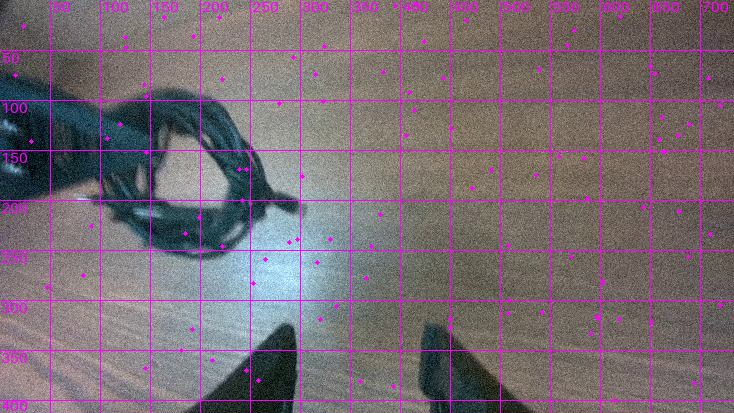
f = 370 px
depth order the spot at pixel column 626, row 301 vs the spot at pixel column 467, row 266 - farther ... the spot at pixel column 467, row 266
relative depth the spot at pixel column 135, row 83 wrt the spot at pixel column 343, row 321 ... 0.36 meters
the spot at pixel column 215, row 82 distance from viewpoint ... 0.59 meters
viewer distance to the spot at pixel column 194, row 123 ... 0.21 meters
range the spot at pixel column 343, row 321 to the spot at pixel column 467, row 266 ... 0.12 meters
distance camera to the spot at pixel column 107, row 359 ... 0.42 meters
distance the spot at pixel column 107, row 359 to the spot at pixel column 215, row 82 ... 0.41 meters
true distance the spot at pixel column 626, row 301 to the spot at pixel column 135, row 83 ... 0.81 meters
